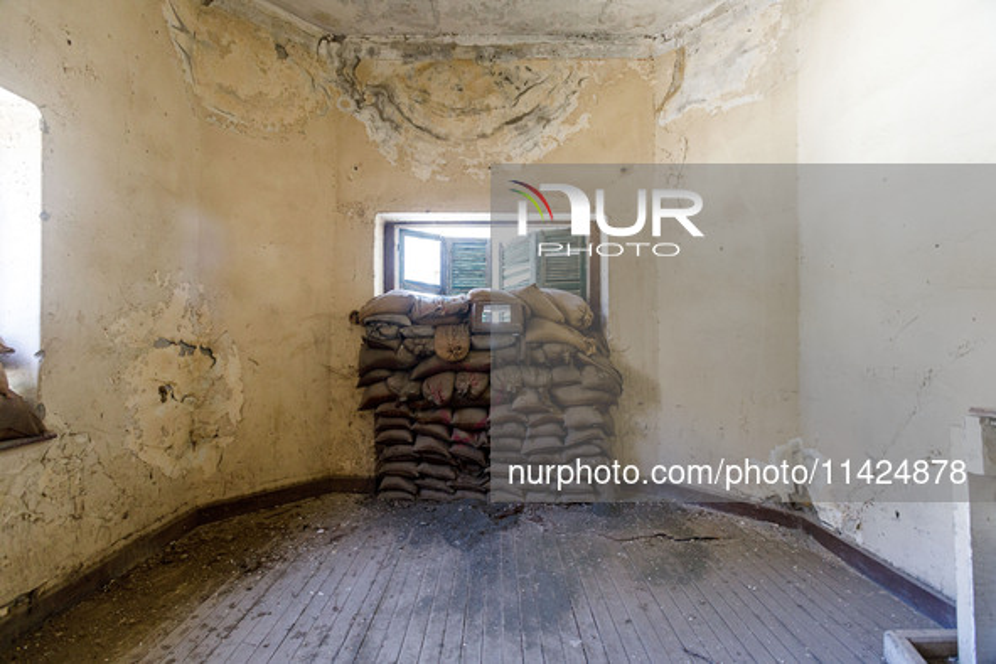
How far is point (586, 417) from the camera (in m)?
2.518
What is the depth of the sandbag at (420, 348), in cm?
260.9
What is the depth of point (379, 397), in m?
2.633
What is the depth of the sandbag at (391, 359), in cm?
262.9
